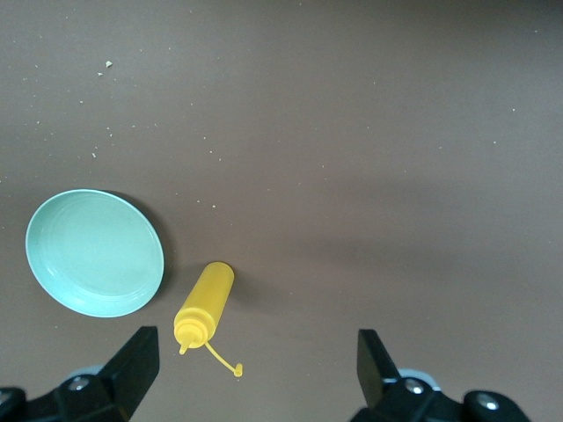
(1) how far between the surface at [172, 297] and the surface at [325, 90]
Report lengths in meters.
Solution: about 0.379 metres
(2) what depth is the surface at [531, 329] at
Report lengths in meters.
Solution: about 0.529 metres
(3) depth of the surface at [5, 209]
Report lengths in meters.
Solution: about 0.496 metres
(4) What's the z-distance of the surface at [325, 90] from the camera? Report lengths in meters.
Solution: about 0.439 metres
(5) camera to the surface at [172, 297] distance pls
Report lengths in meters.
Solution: about 0.529 metres
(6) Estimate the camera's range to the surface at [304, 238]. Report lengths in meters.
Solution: about 0.494 metres
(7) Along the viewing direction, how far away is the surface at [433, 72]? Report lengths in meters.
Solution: about 0.430 metres
